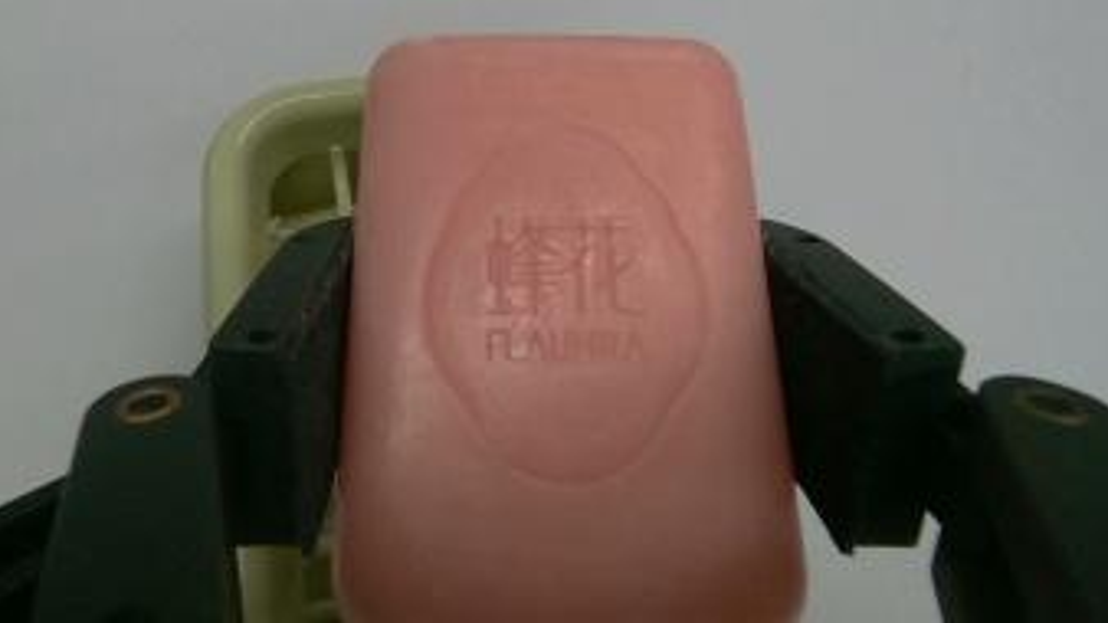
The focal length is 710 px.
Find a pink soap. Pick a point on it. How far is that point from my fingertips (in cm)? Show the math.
Where the fingertips would meet: pixel (532, 277), depth ~ 11.4 cm
Pink soap: pixel (565, 490), depth ~ 7.3 cm
Forward = object depth - fingertip depth = 7.3 - 11.4 = -4.1 cm
Right of the fingertips ~ 0.0 cm
Down from the fingertips ~ 1.9 cm
Straight-line distance = sqrt(forward**2 + right**2 + down**2) = sqrt((-4.1)**2 + 0.0**2 + 1.9**2) = 4.5 cm
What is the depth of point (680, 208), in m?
0.084
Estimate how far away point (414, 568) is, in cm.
7.1
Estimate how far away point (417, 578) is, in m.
0.071
